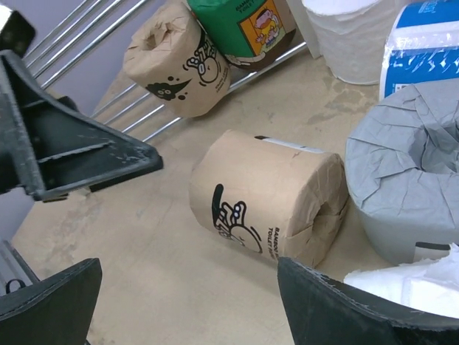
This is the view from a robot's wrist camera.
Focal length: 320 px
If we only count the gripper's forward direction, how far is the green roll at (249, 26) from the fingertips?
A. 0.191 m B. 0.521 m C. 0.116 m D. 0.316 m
D
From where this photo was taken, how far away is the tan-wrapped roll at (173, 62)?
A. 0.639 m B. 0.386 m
B
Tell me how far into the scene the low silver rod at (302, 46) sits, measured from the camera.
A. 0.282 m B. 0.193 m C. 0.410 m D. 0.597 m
C
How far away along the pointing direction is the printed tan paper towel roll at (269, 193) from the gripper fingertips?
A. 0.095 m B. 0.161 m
A
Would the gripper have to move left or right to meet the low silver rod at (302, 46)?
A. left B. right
B
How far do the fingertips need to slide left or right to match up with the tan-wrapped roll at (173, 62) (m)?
0.015 m to the left
